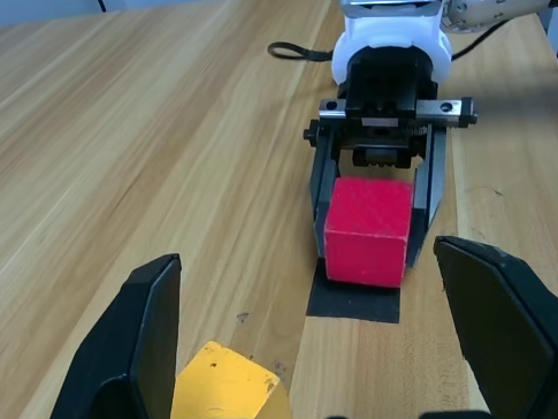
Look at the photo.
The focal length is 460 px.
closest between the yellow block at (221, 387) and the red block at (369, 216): The yellow block.
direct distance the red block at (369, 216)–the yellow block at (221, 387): 4 inches.
